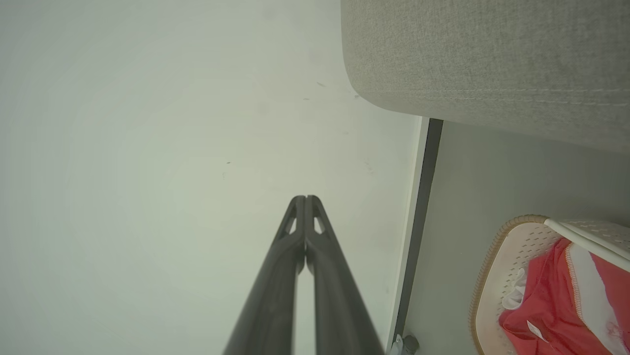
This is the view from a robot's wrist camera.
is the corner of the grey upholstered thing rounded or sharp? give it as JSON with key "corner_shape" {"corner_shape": "rounded"}
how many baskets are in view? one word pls One
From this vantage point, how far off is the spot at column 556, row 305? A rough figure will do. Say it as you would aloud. fourteen inches
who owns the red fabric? Can't tell who owns it from a photo.
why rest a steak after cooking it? Resting helps the meat hold onto its juices when you cut it.
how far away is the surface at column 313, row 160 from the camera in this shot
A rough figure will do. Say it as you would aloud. twenty-seven inches
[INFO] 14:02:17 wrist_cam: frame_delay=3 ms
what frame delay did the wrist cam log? The log shows a frame delay of 3 ms.
